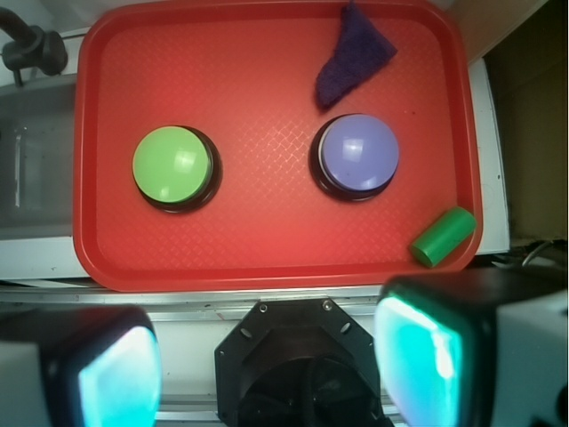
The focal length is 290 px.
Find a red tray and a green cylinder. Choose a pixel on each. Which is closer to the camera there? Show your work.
Red tray: pixel (258, 99), depth ≈ 30.2 cm
Green cylinder: pixel (443, 236), depth ≈ 26.9 cm
Compare the depths: 26.9 < 30.2
Answer: green cylinder
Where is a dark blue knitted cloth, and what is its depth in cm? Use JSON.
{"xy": [351, 54], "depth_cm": 28.8}
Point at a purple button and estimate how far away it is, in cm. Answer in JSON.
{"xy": [357, 151], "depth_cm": 26.4}
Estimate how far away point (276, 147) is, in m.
0.30
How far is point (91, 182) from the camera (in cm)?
29.1
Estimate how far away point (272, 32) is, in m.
0.31
